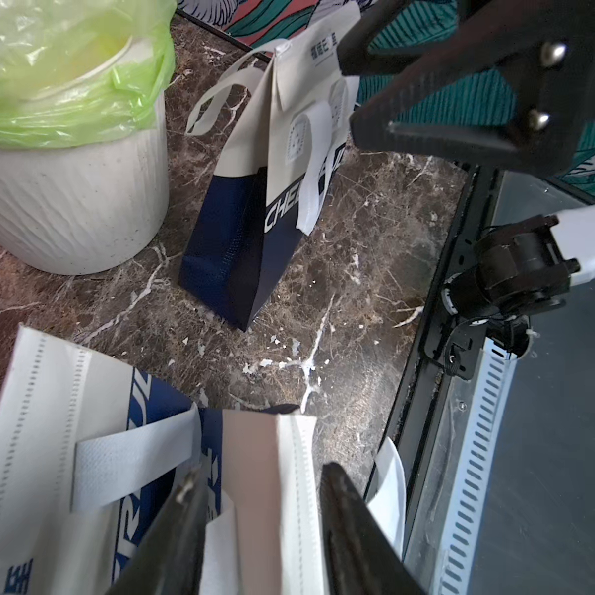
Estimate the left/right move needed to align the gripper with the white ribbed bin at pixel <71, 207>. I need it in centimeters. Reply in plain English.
Lining my fingers up with the white ribbed bin at pixel <71, 207> takes a sideways move of 16.3 centimeters to the left.
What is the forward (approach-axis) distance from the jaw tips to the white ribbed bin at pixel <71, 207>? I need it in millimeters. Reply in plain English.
Depth-wise, along the approach, the white ribbed bin at pixel <71, 207> lies in front of the fingers by 227 millimeters.
